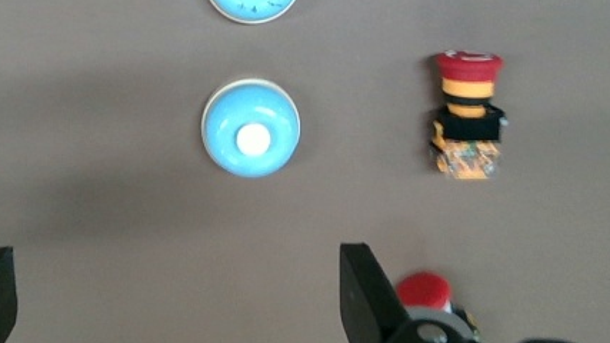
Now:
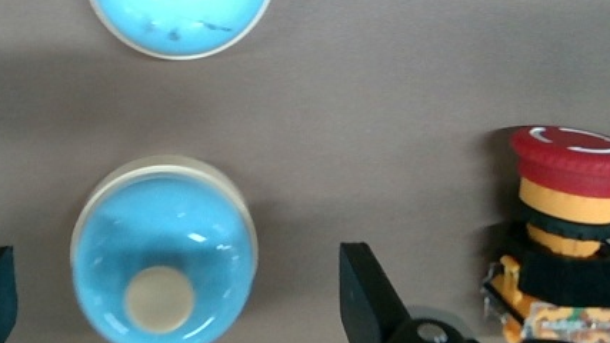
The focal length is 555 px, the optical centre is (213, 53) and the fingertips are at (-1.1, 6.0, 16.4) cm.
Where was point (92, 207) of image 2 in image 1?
[213, 102]
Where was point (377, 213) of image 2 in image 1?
[367, 105]
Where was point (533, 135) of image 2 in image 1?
[448, 55]
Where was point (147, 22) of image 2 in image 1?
[240, 4]
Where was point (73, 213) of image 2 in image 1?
[201, 108]
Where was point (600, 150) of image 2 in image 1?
[479, 58]
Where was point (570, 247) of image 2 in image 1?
[467, 112]
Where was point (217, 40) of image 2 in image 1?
[275, 11]
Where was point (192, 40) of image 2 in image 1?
[263, 12]
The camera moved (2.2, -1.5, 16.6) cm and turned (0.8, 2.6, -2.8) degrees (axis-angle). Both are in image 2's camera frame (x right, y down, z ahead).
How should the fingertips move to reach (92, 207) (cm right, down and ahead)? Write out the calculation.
Match in image 1: (213, 102)
Lens distortion: small
Without the rotation = (213, 102) rotated by (-0.8, -2.6, 2.8) degrees = (185, 109)
Shift in y = 109 - 207 = -98 px
Pixels from centre = 109 - 53 = 56 px
Depth = (focal length * move down - pixels from centre * move ahead) / shift = (555 * (-1.5) - 56 * 16.6) / (-98) = (-832.5 - 929.6) / (-98) = -1762.1 / (-98) = 18.0 cm
Right of the camera = (x - centre x) * depth / focal length = (92 - 213) * 18.0 / 555 = -3.9 cm
Down from the camera = (y - centre y) * depth / focal length = (207 - 53) * 18.0 / 555 = 5.0 cm
From the fingertips = (right, down, depth) - fingertips = (-3.9, 5.0, 18.0) - (-1.1, 6.0, 16.4) = (-2.8, -1.0, 1.6) cm
Between the fingers? no
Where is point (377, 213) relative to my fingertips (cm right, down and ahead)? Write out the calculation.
Match in image 1: (367, 105)
Lens distortion: small
Without the rotation = (367, 105) rotated by (-0.8, -2.6, 2.8) degrees = (338, 119)
Shift in y = 119 - 213 = -94 px
Pixels from centre = 119 - 53 = 66 px
Depth = (focal length * move down - pixels from centre * move ahead) / shift = (555 * (-1.5) - 66 * 16.6) / (-94) = (-832.5 - 1095.6) / (-94) = -1928.1 / (-94) = 20.5 cm
Right of the camera = (x - centre x) * depth / focal length = (377 - 213) * 20.5 / 555 = 6.1 cm
Down from the camera = (y - centre y) * depth / focal length = (213 - 53) * 20.5 / 555 = 5.9 cm
From the fingertips = (right, down, depth) - fingertips = (6.1, 5.9, 20.5) - (-1.1, 6.0, 16.4) = (7.2, -0.1, 4.1) cm
Between the fingers? no
